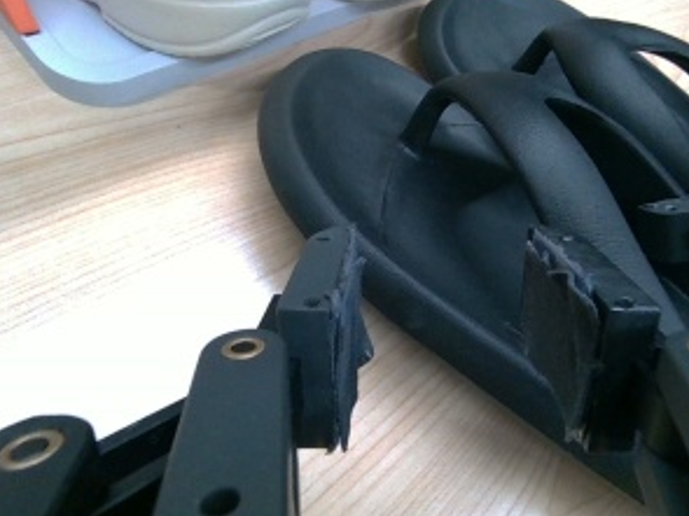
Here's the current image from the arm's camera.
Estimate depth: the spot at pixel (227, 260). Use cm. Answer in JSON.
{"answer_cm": 18.3}
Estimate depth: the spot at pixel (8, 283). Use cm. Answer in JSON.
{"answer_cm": 16.2}
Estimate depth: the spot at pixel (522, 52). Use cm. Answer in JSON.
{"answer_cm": 24.8}
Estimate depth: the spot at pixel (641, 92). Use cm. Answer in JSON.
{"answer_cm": 18.7}
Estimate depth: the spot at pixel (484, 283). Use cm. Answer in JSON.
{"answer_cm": 19.1}
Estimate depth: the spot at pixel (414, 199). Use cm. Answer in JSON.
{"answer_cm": 20.1}
